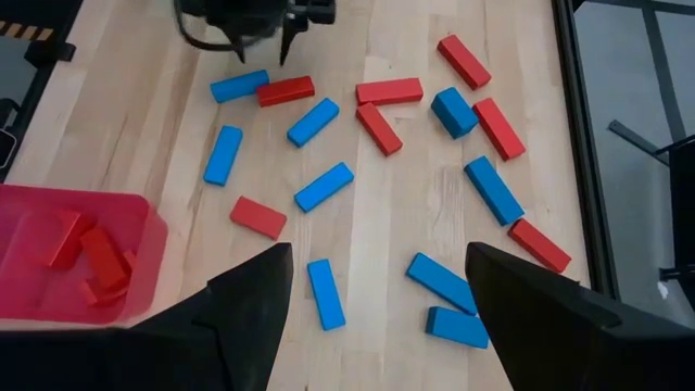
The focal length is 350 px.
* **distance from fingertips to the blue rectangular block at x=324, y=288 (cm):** 29.6
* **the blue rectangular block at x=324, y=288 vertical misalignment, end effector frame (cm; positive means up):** -17.6
